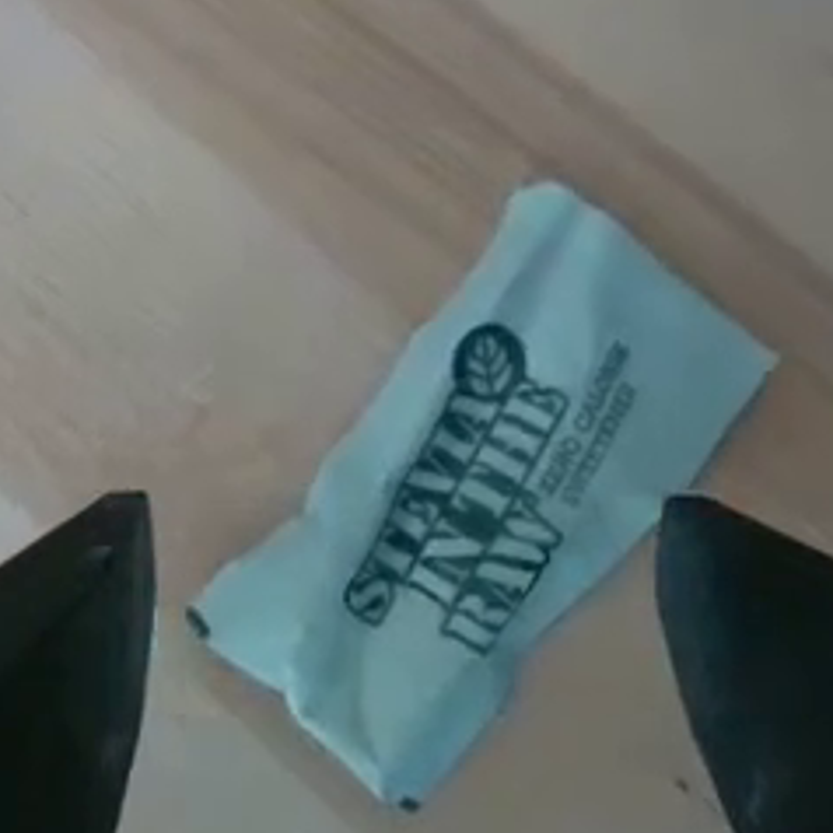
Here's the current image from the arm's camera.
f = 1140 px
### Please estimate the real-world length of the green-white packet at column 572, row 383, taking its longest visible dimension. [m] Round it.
0.06

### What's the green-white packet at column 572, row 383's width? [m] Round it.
0.03

